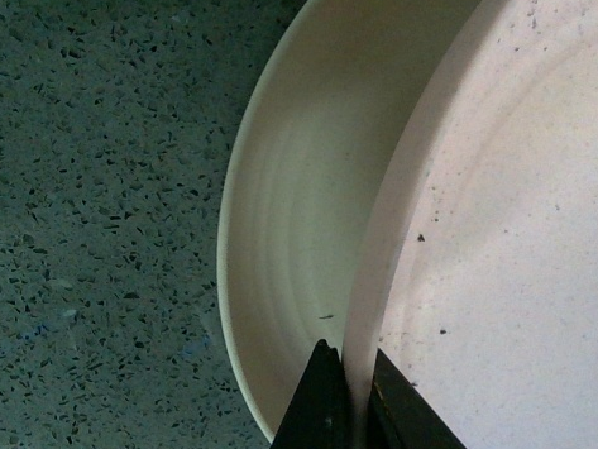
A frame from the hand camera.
Query: Locate the speckled counter with one point.
Result: x=53, y=194
Query: Between point x=204, y=397 and the cream plate at x=293, y=194, what's the distance?
Result: 7.5 centimeters.
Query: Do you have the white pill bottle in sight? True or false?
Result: False.
Query: how far between point x=250, y=319 and point x=109, y=280
Result: 4.4 centimeters.
